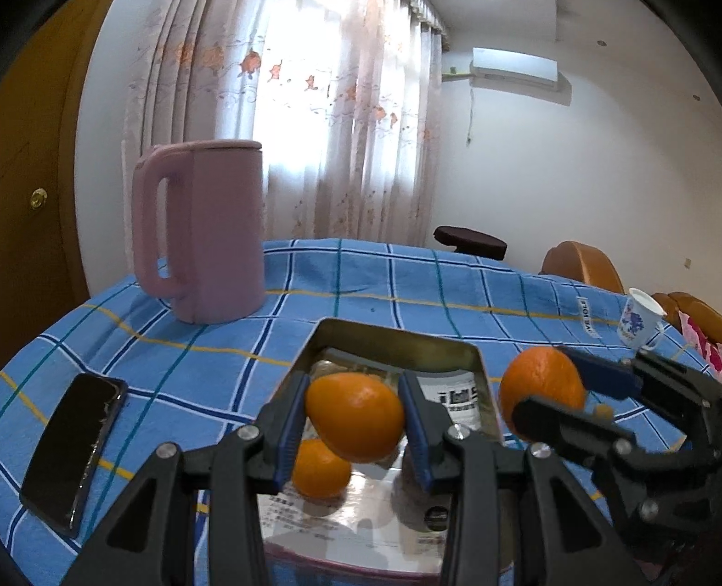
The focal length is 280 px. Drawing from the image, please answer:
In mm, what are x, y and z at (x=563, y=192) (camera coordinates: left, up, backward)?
(-1792, 915, -1892)

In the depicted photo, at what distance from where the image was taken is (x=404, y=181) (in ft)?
6.668

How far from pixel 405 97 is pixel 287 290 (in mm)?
1995

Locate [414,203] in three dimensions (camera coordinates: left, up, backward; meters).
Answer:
(-0.440, 0.737, -2.199)

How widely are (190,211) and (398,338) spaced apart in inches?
9.86

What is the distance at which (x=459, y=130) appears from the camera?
7.161 ft

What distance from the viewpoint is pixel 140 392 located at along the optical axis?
0.179 metres

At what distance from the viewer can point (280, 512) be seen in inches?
4.80

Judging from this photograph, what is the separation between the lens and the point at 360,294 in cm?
39.9

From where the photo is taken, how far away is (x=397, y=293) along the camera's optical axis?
407 millimetres

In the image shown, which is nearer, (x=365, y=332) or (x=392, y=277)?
(x=365, y=332)

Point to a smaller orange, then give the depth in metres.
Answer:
(321, 470), 0.130 metres

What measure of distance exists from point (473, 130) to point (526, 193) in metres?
0.749

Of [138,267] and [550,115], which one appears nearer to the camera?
[138,267]

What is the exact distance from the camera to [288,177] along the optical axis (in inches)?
44.49

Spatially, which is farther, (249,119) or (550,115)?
(550,115)

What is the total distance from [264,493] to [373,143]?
5.696 ft

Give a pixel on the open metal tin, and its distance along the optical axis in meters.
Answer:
(398, 340), 0.252 meters

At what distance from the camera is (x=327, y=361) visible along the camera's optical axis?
0.855 feet
